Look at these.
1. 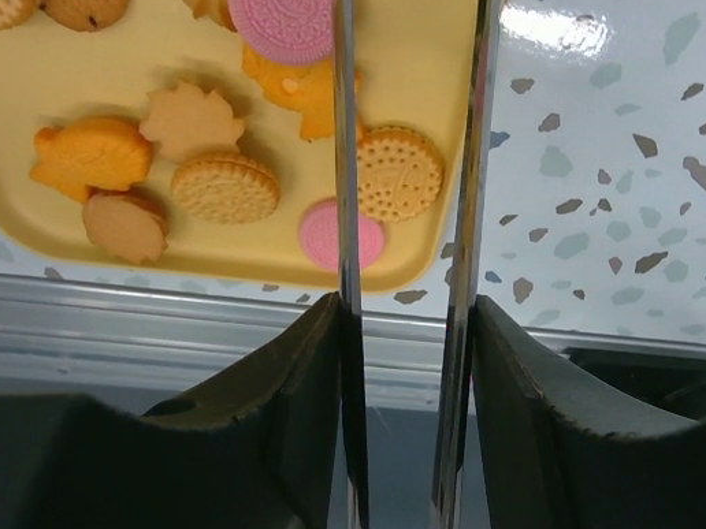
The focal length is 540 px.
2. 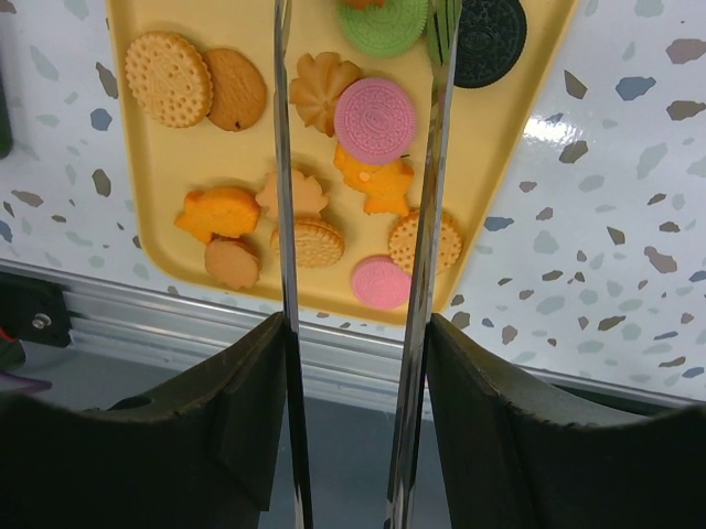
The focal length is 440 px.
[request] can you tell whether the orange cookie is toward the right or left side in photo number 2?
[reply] Left.
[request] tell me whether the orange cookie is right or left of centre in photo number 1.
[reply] Left.
